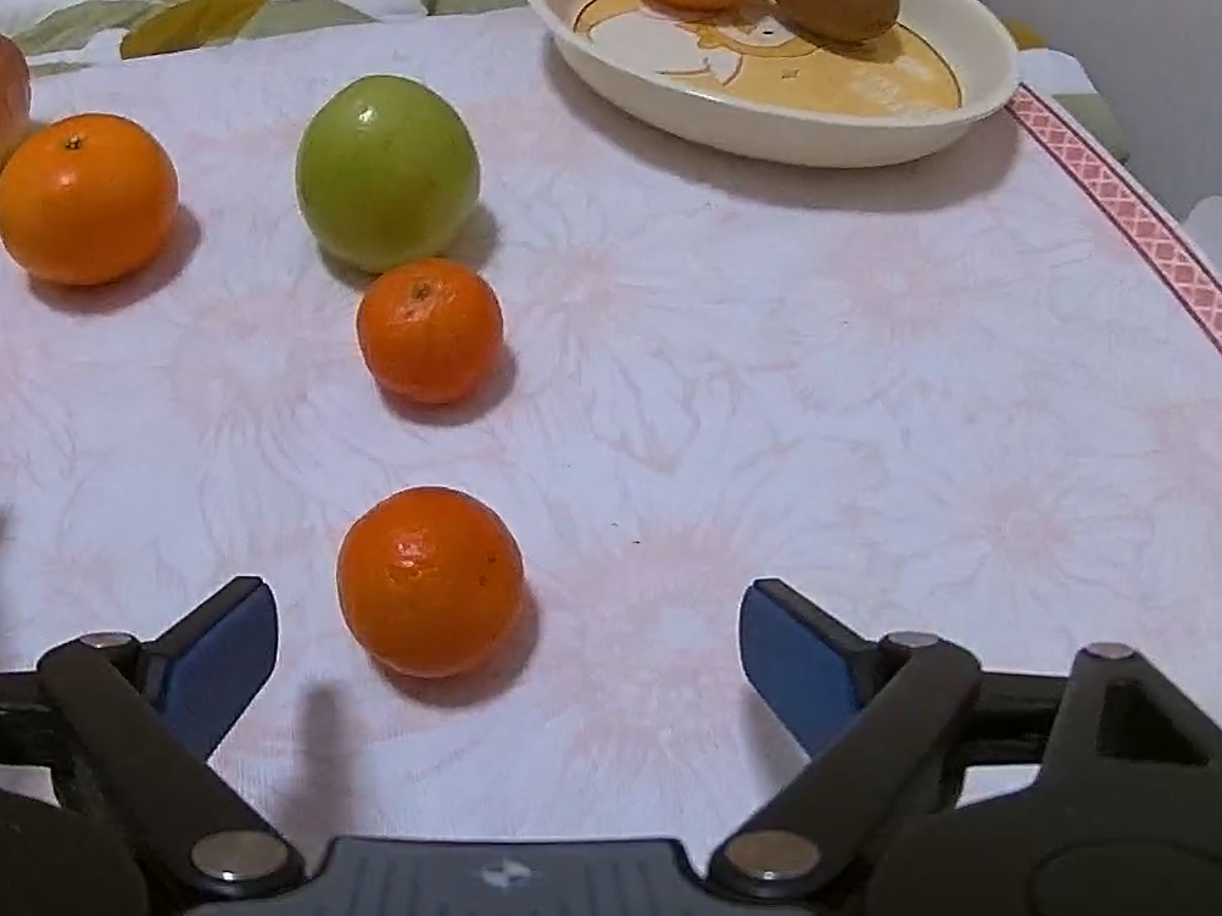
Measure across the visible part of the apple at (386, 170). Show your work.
Physical size ≈ 5.0 cm
Endpoints: (298, 199), (472, 142)
Size in the image = √((472 - 298)² + (199 - 142)²) = 183 px
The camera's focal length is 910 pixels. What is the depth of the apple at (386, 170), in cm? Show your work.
Distance from the camera = focal length · physical size / size in the image = 910 · 5.0 / 183 = 24.9 cm
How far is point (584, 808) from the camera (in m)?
0.159
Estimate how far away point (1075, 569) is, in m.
0.189
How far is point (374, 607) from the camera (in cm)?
16.6
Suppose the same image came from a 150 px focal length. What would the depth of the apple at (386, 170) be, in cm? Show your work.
Distance from the camera = focal length · physical size / size in the image = 150 · 5.0 / 183 = 4.1 cm
